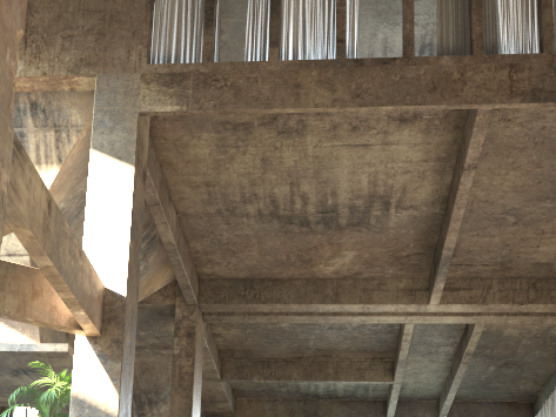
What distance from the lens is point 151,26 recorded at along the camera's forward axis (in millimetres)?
14670

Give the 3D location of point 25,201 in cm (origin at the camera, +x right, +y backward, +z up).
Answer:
(-235, -970, 7)

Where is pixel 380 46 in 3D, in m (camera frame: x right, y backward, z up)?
(1.95, -21.19, 3.05)

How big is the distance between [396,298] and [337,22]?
7.47 meters

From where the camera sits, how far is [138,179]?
13764 millimetres

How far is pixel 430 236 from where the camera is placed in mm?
18738

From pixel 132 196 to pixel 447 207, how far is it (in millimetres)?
6068

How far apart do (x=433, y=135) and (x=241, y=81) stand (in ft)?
10.4

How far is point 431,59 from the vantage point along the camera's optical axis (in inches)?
551

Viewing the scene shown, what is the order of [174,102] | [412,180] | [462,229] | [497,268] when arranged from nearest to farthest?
[174,102]
[412,180]
[462,229]
[497,268]

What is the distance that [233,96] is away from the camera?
13955 mm

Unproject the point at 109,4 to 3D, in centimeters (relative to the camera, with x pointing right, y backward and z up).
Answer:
(-229, -1468, 272)

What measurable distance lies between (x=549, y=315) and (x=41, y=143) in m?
11.0

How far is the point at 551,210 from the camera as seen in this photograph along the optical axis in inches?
697

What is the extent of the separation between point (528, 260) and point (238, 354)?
27.3ft

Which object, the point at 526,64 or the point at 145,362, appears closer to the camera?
the point at 526,64

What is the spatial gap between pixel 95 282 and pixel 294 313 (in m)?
9.11

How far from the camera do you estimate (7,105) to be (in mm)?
6533

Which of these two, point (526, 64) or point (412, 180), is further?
point (412, 180)

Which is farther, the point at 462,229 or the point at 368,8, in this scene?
the point at 368,8

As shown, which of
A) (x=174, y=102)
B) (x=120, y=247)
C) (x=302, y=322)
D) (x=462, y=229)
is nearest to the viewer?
(x=120, y=247)

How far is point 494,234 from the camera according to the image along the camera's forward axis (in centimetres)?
1860

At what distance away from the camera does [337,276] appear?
20.5 meters
